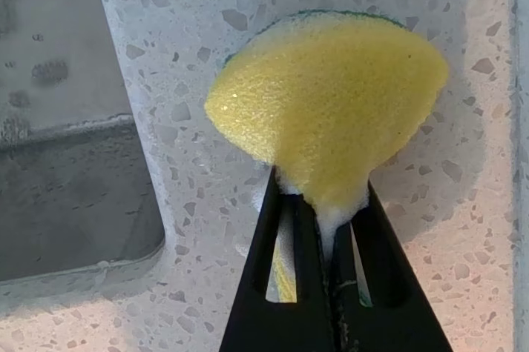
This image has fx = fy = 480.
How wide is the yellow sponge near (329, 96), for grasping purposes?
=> 1.6 in
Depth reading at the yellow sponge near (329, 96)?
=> 3.9 in
